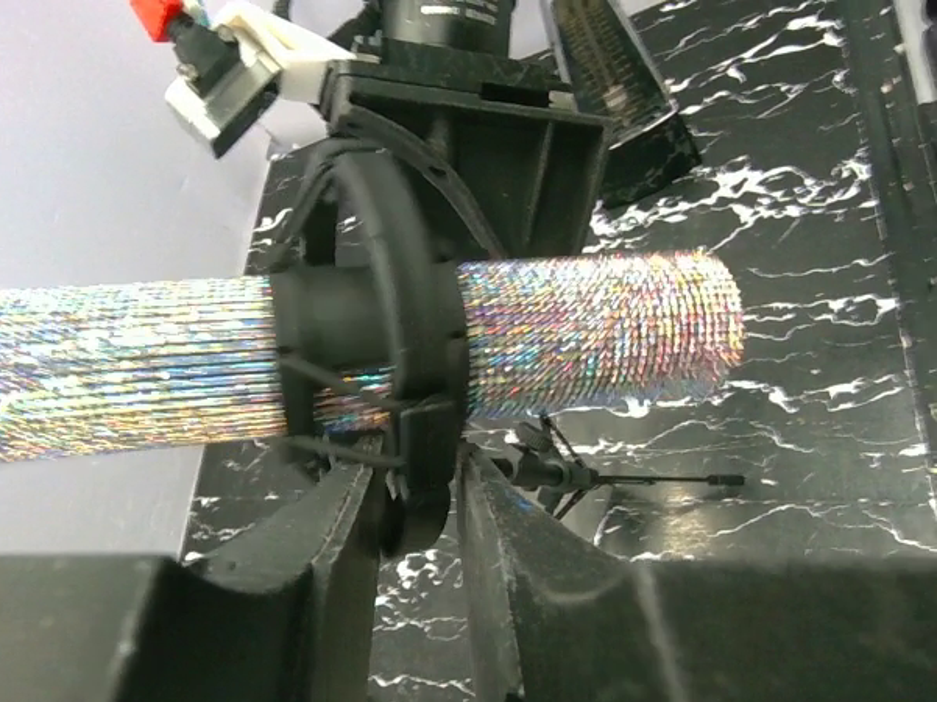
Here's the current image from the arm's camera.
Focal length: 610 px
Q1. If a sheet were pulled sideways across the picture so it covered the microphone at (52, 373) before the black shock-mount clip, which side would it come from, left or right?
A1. left

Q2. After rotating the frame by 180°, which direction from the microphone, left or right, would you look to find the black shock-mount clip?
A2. left

